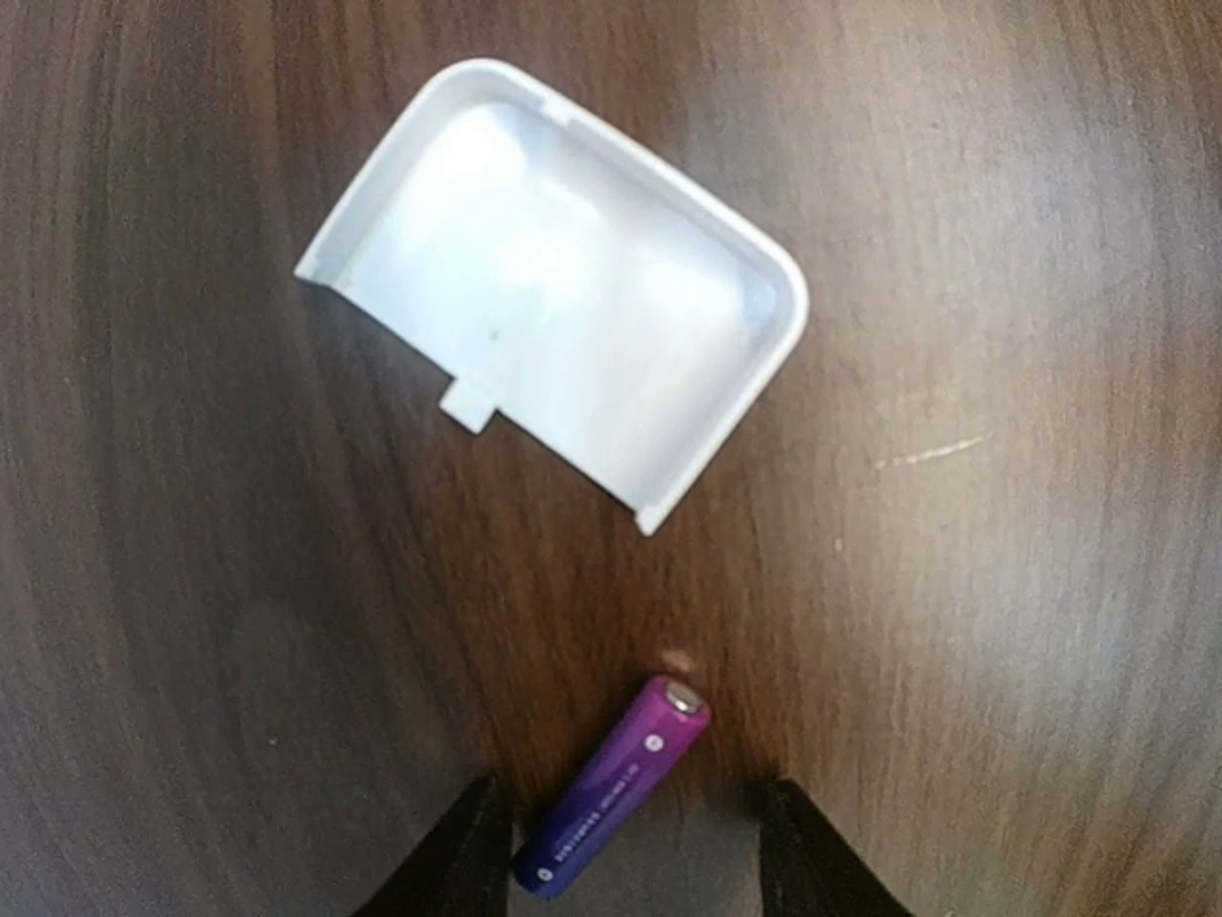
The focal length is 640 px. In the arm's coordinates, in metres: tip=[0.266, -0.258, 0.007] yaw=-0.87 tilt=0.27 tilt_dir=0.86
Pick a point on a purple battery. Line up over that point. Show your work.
Purple battery: at (669, 715)
Where the gripper would land: (634, 810)
Gap right in the picture ≈ 0.005 m
Gap up in the picture ≈ 0.020 m
Picture right, in the arm's axes = (cos(yaw), sin(yaw)) = (cos(-0.87), sin(-0.87)) = (0.645, -0.764)
Picture up, in the arm's axes = (-sin(yaw), cos(yaw)) = (0.764, 0.645)
Move = gap right · picture right + gap up · picture up = 0.005 · (0.645, -0.764) + 0.020 · (0.764, 0.645) = (0.019, 0.009) m
Target = tip + move = (0.266, -0.258) + (0.019, 0.009) = (0.285, -0.249) m
Length of the move = √(0.019² + 0.009²) = 0.021 m
Already lined up (within 0.02 m)? 0.021 ≥ 0.02, so no
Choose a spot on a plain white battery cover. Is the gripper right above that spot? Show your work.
Plain white battery cover: at (596, 300)
Where the gripper would land: (634, 810)
Gap right in the picture ≈ -0.006 m
Gap up in the picture ≈ 0.077 m
Picture right, in the arm's axes = (cos(yaw), sin(yaw)) = (cos(-0.87), sin(-0.87)) = (0.645, -0.764)
Picture up, in the arm's axes = (-sin(yaw), cos(yaw)) = (0.764, 0.645)
Move = gap right · picture right + gap up · picture up = -0.006 · (0.645, -0.764) + 0.077 · (0.764, 0.645) = (0.055, 0.054) m
Target = tip + move = (0.266, -0.258) + (0.055, 0.054) = (0.321, -0.204) m
Length of the move = √(0.055² + 0.054²) = 0.077 m
Lined up (within 0.02 m)? 0.077 ≥ 0.02, so no
